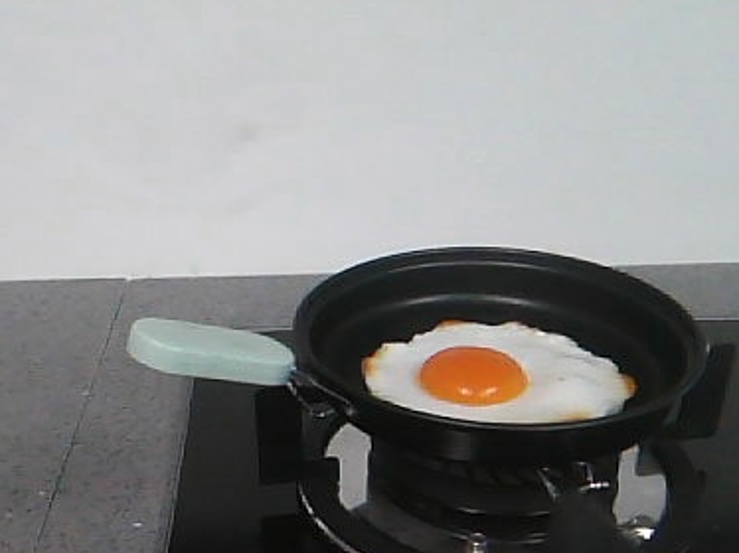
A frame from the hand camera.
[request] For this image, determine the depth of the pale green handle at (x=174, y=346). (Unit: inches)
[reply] 13.3
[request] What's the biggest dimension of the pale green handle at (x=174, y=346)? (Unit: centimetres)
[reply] 6.3
